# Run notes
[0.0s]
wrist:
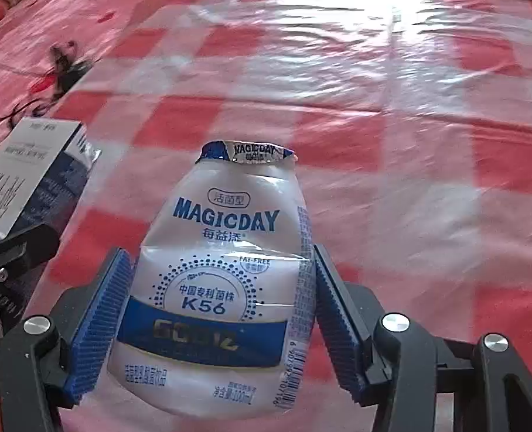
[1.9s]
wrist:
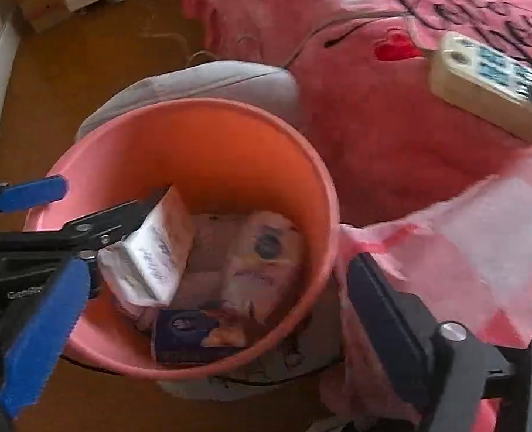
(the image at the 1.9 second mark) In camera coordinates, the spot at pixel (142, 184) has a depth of 12.3 in.
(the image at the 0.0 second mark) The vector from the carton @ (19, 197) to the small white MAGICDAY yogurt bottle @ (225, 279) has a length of 4.7 in.
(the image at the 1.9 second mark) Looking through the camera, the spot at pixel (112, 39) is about 46.5 in away.
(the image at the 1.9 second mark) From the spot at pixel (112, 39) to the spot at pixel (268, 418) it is 53.0 in.
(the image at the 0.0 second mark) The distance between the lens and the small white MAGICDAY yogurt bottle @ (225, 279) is 4.0 in.
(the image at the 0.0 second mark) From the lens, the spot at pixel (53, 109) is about 11.5 in away.
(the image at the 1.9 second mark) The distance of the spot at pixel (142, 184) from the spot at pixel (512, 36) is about 18.6 in.
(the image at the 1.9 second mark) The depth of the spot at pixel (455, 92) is 10.5 in.
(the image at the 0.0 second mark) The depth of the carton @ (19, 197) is 5.8 in.
